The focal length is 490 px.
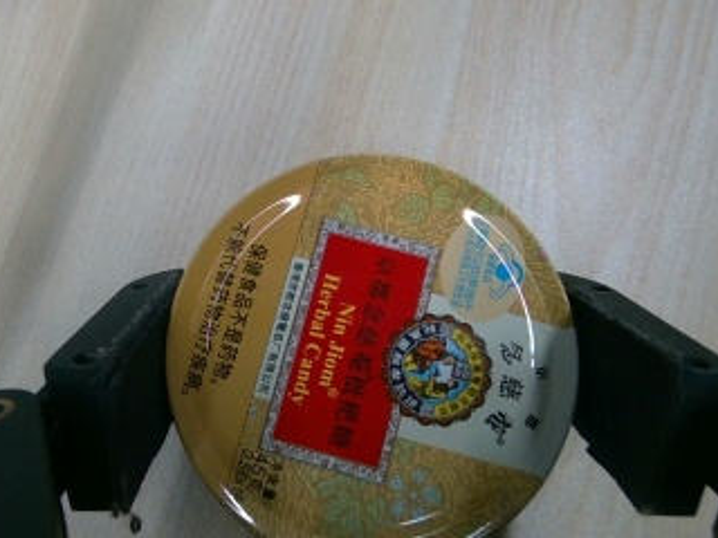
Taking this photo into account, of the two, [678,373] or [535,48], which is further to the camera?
[535,48]

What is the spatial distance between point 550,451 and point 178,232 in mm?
84

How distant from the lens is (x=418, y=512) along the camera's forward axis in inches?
2.74

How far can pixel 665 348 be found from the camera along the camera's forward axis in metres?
0.070

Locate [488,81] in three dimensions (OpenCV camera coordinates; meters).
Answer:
(0.031, -0.045, 0.120)

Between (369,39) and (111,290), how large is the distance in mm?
85

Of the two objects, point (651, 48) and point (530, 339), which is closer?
point (530, 339)

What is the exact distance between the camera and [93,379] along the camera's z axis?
6.0cm

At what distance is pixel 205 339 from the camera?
2.84 inches

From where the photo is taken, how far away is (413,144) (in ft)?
0.380

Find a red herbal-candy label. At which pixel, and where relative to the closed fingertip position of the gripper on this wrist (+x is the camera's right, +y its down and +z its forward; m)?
(371, 355), offset (0.002, 0.005, -0.041)

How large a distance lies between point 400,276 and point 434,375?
0.015 meters

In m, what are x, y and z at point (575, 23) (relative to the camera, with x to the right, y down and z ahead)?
(0.053, -0.061, 0.125)

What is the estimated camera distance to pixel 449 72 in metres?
0.120

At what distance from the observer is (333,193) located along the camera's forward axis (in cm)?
7.6

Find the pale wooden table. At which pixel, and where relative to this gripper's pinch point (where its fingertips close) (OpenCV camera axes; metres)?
(627, 124), offset (0.064, -0.042, 0.007)

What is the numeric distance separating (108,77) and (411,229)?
0.088 meters

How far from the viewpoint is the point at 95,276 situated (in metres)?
0.104
